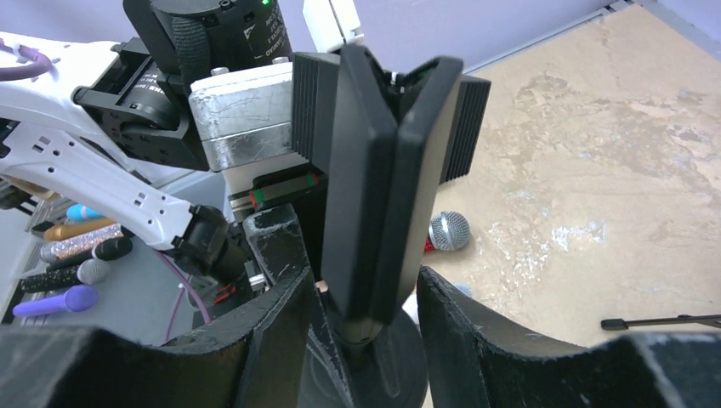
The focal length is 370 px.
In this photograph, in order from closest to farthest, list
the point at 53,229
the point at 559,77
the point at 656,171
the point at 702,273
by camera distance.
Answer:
1. the point at 702,273
2. the point at 656,171
3. the point at 559,77
4. the point at 53,229

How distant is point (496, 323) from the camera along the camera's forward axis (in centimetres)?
8.5

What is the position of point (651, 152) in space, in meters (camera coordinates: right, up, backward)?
(0.353, 0.070, -0.454)

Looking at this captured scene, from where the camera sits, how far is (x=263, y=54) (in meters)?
0.18

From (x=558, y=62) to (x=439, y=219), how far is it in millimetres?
353

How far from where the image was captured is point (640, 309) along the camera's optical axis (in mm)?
372

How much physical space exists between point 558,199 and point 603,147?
9.7 centimetres

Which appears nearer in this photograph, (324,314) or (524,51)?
(324,314)

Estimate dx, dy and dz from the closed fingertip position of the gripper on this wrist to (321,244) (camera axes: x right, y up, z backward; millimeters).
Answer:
(-20, 9, -31)

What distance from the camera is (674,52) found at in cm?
51.7

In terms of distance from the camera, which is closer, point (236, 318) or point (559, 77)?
point (236, 318)

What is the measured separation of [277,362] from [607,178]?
49.6cm

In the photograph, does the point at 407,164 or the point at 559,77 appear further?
the point at 559,77

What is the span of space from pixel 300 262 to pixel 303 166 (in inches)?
1.69

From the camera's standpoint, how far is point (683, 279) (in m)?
0.37

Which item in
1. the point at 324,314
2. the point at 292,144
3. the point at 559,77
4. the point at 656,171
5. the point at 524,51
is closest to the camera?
the point at 292,144

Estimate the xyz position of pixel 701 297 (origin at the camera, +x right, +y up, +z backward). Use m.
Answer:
(0.328, -0.086, -0.358)

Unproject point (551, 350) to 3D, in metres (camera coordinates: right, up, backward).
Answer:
(0.020, -0.016, -0.040)

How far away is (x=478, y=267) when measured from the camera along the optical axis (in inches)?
18.18

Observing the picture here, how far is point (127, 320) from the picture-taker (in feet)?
2.11

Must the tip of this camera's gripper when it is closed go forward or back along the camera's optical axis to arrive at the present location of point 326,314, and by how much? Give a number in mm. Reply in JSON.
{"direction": "forward", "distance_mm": 34}

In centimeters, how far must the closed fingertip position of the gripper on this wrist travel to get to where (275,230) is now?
3.9

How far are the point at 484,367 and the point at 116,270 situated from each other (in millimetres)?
850

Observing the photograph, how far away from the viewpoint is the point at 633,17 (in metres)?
0.58

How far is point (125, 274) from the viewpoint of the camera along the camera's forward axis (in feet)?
2.33

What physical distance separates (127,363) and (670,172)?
552 mm

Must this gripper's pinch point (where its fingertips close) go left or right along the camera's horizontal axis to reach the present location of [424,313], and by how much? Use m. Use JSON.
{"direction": "right", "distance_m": 0.020}
